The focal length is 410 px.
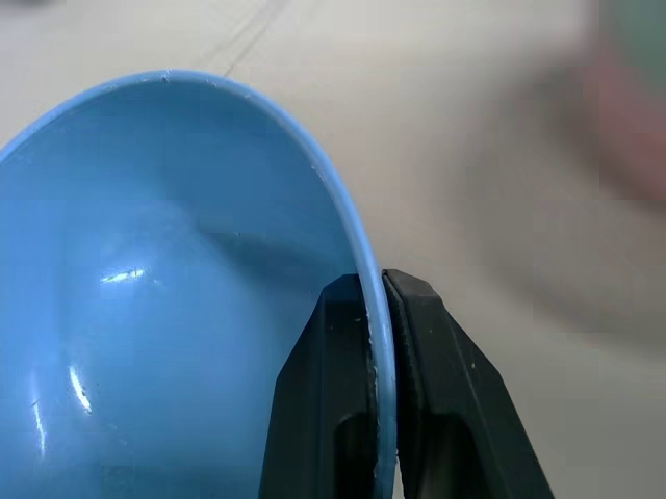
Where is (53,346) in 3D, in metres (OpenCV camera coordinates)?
(-0.093, 0.032, 0.136)

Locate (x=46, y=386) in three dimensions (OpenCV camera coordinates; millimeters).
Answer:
(-94, 44, 134)

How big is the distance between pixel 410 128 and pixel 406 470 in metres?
0.16

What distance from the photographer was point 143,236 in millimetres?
134

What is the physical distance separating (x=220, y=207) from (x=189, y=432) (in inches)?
2.68

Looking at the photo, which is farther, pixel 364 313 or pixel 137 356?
pixel 137 356

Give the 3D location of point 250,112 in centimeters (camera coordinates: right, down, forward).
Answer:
(-1.7, -2.9, 8.6)

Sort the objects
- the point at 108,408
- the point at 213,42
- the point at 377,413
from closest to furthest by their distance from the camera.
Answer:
the point at 377,413 → the point at 108,408 → the point at 213,42

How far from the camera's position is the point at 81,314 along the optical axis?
0.449 ft

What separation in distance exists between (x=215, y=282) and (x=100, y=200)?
0.04m

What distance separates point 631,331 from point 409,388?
111mm

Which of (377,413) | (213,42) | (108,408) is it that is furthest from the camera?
(213,42)

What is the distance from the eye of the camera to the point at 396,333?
0.07 meters

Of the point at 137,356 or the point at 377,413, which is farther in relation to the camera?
the point at 137,356

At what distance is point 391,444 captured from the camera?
63 millimetres

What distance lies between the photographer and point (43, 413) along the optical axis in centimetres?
13.3

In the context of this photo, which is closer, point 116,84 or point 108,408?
point 116,84

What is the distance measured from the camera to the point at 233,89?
0.09 m

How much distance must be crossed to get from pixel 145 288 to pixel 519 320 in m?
0.13

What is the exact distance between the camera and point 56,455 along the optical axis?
5.10 inches

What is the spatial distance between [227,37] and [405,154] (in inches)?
6.23

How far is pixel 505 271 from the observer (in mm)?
152

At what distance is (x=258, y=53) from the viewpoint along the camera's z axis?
9.78 inches
